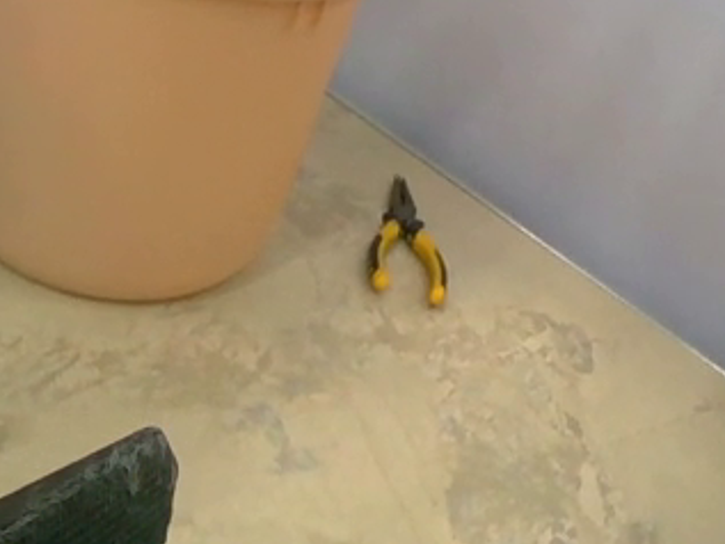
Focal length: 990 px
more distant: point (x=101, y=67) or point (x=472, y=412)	Point (x=472, y=412)
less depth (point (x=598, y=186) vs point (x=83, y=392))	Point (x=83, y=392)
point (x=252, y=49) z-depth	52.8 cm
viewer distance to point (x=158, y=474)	14.5 cm
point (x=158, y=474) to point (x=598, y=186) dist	75.5 cm
